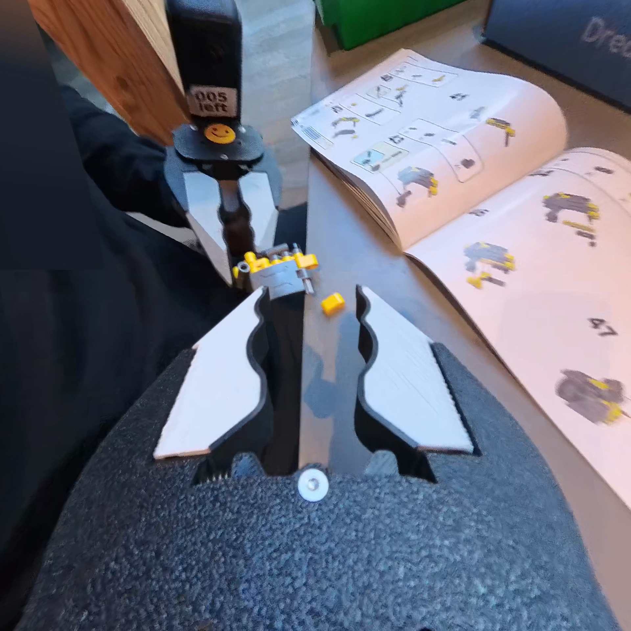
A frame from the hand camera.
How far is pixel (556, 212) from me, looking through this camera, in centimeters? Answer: 15.4cm
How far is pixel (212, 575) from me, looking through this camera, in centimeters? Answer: 4.1cm
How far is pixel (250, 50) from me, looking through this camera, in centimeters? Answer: 164.8cm
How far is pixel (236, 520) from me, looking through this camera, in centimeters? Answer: 4.7cm
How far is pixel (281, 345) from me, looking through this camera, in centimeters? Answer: 20.2cm
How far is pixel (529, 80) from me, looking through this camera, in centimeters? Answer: 20.7cm
